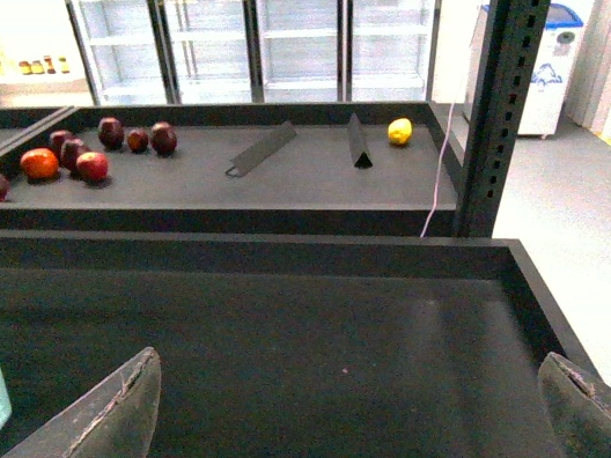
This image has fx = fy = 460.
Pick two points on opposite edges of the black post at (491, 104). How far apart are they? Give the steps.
Physical size ≈ 6.8 cm
Endpoints: (474, 100), (520, 112)
Apparent size = sqrt((520 - 474)^2 + (112 - 100)^2) = 48 px
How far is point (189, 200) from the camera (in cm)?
106.6
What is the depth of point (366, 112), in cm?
147.4
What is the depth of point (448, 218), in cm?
85.8
